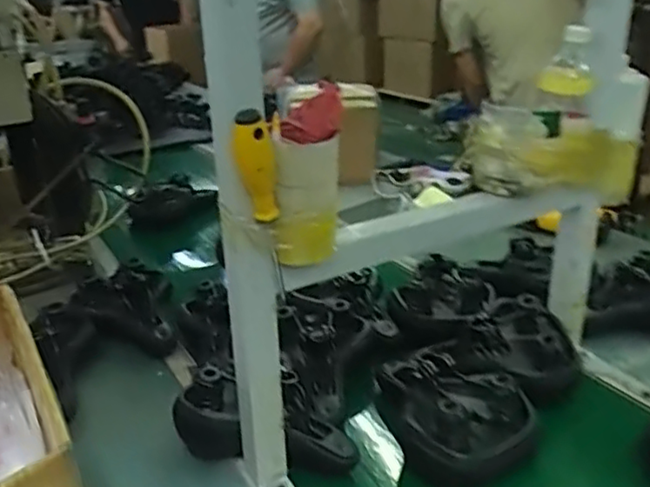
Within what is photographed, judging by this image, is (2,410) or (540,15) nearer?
(2,410)

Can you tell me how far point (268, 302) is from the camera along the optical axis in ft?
2.341

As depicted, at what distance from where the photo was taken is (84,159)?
3.998 ft

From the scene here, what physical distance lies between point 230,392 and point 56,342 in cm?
30.5

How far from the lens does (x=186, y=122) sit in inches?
84.93

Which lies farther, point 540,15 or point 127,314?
point 540,15

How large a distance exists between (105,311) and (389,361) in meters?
0.479

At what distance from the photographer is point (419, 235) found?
797 millimetres

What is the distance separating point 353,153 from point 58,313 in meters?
0.879

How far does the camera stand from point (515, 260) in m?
1.198

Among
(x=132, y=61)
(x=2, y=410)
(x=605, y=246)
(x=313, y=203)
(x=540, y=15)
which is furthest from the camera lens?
(x=132, y=61)

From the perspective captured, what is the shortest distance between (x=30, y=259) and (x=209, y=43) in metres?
0.776

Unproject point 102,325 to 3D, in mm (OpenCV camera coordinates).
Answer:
(-368, 136, 1059)

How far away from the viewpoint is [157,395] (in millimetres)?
1000

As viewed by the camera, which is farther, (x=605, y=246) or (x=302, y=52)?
(x=302, y=52)

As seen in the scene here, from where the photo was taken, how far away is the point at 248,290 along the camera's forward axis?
2.320 ft

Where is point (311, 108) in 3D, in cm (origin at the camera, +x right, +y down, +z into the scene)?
(-1.3, -13.7, 65.1)

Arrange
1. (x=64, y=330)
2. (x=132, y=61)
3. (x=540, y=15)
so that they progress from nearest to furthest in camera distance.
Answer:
(x=64, y=330), (x=540, y=15), (x=132, y=61)

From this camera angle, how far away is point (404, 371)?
96.1 cm

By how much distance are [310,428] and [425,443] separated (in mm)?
154

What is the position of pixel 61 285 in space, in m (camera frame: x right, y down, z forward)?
(-0.529, 0.085, 1.287)

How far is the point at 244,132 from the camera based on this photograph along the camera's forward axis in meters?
0.592

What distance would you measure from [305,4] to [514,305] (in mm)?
1384
